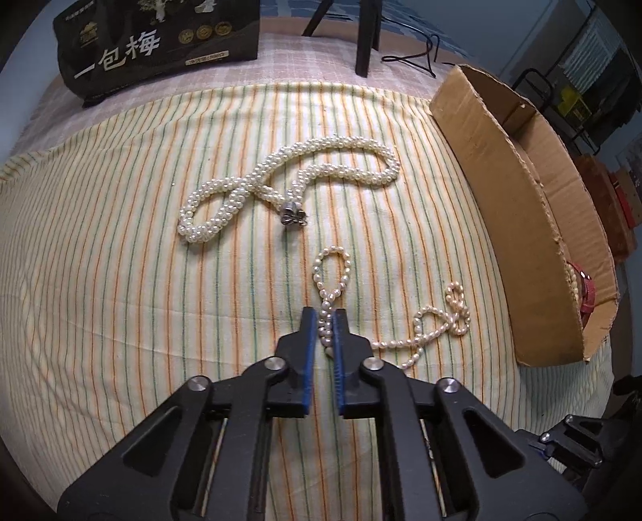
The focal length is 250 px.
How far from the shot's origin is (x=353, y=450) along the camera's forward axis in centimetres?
9.9

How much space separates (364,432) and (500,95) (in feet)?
1.09

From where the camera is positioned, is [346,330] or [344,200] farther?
[344,200]

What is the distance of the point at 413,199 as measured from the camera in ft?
0.52

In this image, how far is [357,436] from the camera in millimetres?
102

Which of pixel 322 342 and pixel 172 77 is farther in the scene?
pixel 172 77

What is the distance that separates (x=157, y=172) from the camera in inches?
5.25

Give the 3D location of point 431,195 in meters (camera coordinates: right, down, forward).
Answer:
(0.080, -0.042, 0.164)

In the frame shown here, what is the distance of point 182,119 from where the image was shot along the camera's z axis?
150 millimetres

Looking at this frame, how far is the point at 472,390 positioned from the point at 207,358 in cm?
15.8

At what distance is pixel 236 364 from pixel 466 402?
0.328 feet

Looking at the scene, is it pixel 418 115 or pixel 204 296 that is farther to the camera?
pixel 418 115

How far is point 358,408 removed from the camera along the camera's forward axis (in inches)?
2.59

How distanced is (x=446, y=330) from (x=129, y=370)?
0.18 metres

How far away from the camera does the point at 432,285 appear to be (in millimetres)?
138

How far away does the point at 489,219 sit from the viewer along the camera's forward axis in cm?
15.7

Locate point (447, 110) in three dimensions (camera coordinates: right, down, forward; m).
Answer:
(0.114, -0.129, 0.175)

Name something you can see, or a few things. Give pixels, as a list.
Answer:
- thick woven pearl necklace (321, 168)
- thin pearl strand (425, 325)
